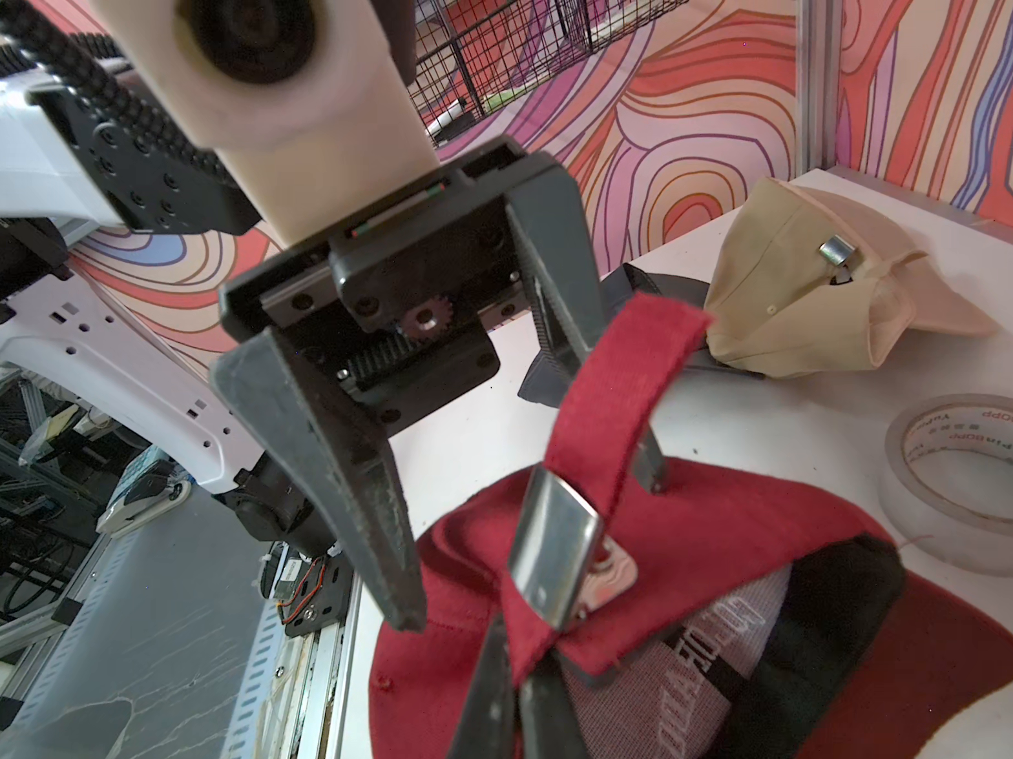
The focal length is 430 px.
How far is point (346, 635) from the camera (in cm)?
42.3
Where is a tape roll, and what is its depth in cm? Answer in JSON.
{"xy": [997, 479], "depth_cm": 29.5}
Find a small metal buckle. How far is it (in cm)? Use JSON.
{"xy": [571, 528], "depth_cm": 8.1}
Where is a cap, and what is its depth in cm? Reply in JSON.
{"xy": [855, 302], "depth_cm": 31.3}
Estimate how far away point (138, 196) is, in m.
0.206
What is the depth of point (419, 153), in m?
0.137
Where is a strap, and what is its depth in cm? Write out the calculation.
Location: (636, 361)
Edges: (573, 487), (669, 299)
Size in pixels = √((669 − 573)² + (487 − 299)²) = 211 px
Physical size ≈ 3.7 cm
Distance = focal length × physical size ÷ size in pixels = 430 × 3.7 ÷ 211 = 7.5 cm
